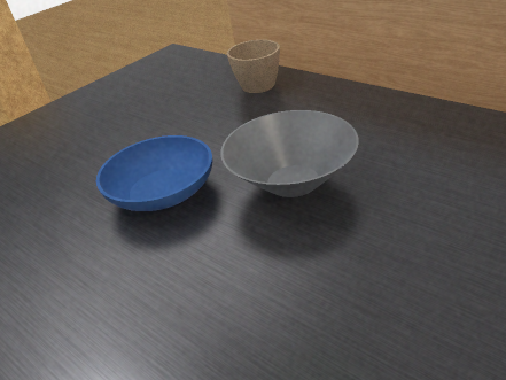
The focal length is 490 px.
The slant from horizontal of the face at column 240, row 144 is 50°.
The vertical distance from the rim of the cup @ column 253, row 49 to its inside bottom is 6 centimeters.
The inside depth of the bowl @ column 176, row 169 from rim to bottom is 4 centimeters.
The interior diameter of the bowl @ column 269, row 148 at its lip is 17 centimeters.
